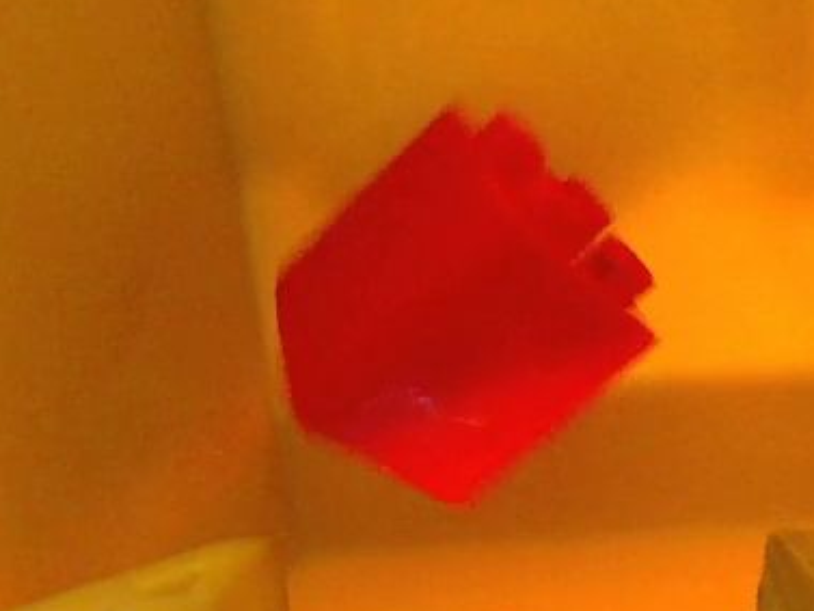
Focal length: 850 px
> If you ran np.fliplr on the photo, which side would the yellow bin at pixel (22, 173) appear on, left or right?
right
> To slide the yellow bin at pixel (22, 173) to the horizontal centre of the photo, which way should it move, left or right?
right
